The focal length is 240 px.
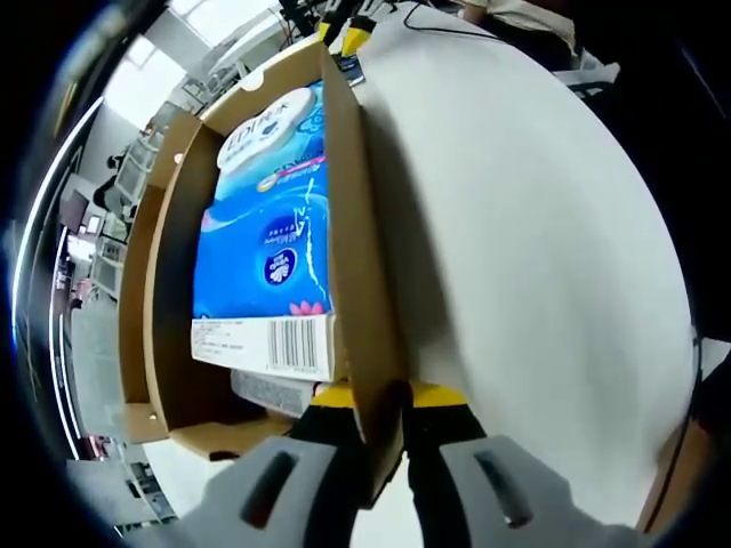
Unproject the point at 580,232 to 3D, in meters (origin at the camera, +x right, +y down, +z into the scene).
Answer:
(0.145, -0.032, 0.131)

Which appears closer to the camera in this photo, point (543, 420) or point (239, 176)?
point (543, 420)

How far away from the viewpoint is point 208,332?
0.115 m

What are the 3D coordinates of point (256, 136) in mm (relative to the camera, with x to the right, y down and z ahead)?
(-102, -113, 150)

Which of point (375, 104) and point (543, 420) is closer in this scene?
point (543, 420)

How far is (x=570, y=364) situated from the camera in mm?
118

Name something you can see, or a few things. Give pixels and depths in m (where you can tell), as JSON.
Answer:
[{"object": "blue tissue pack", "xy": [267, 217], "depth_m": 0.123}, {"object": "open brown cardboard shoe box", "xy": [360, 228], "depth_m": 0.125}, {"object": "black cable", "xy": [454, 32]}]

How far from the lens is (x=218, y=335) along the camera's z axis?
111mm

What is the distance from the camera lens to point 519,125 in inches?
6.27

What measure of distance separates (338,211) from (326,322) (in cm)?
4.6

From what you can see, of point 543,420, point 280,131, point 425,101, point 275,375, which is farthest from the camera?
point 425,101

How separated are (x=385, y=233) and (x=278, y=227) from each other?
0.083 metres

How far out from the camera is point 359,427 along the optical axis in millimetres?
73

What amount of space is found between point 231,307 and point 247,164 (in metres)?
0.110

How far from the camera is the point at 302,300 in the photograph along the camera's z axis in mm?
105

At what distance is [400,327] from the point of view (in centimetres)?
16.1

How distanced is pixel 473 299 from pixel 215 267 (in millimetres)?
172

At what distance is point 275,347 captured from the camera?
97mm
